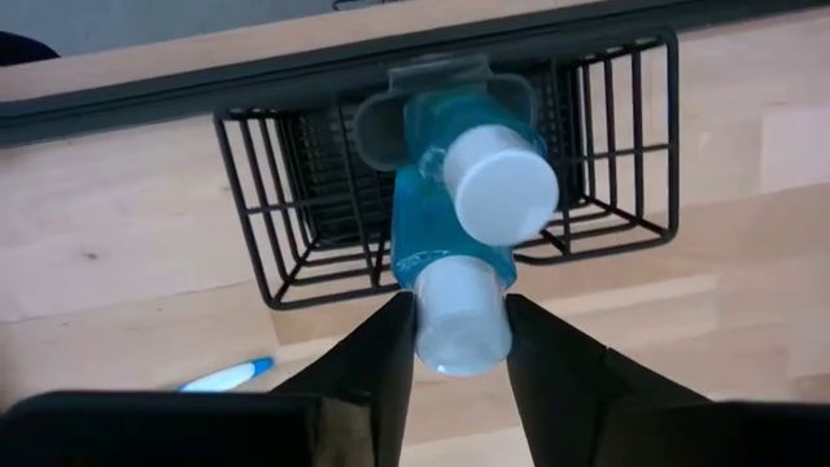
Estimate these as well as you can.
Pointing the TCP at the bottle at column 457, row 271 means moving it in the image up.
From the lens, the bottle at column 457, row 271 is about four inches away.
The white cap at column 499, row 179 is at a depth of three inches.
